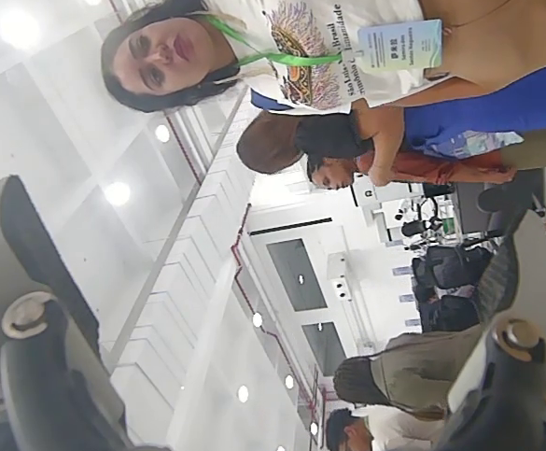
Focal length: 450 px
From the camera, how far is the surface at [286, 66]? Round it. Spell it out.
Thirty inches
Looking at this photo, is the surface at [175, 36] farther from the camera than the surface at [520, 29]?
Yes
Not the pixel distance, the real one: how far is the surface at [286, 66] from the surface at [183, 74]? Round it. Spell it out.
Eight inches
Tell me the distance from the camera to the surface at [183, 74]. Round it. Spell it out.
Thirty-two inches
